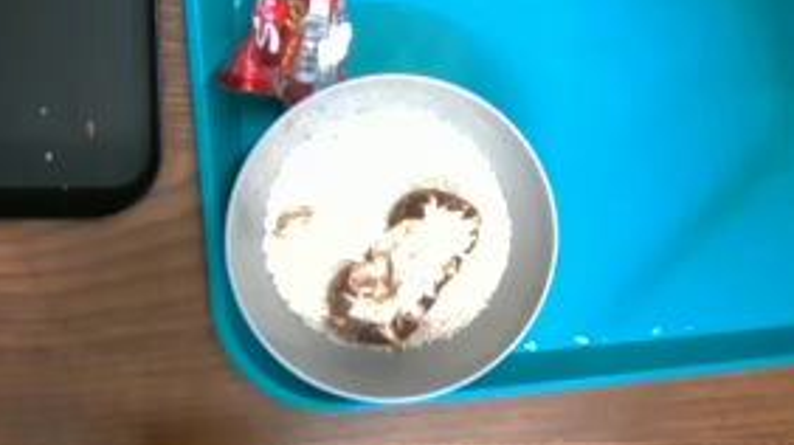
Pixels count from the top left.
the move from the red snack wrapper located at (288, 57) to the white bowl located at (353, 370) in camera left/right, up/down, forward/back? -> 2.0 cm right, 11.5 cm down and 1.7 cm forward
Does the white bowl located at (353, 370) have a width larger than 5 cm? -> yes
